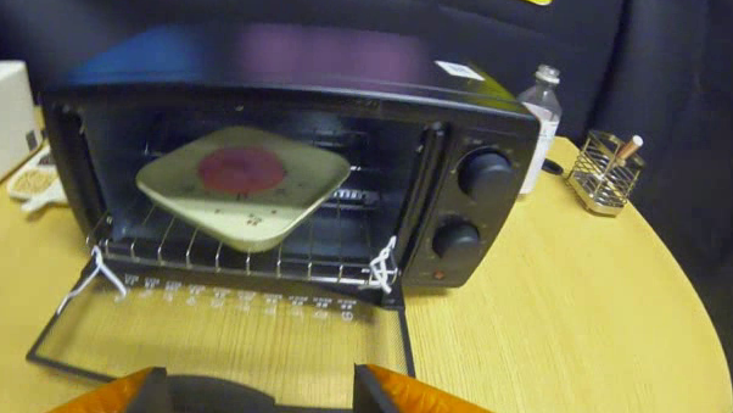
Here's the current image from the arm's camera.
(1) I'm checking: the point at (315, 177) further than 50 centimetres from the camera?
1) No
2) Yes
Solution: 1
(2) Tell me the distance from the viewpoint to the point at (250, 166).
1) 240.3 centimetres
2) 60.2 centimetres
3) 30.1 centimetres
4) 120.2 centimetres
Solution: 3
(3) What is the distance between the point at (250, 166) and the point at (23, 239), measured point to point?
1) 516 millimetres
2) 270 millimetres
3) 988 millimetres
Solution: 2
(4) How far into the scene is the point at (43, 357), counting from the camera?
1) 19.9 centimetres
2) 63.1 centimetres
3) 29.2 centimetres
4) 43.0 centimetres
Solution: 1
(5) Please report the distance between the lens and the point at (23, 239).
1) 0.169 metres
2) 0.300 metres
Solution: 2
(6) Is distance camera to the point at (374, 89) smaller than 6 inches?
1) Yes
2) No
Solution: 2
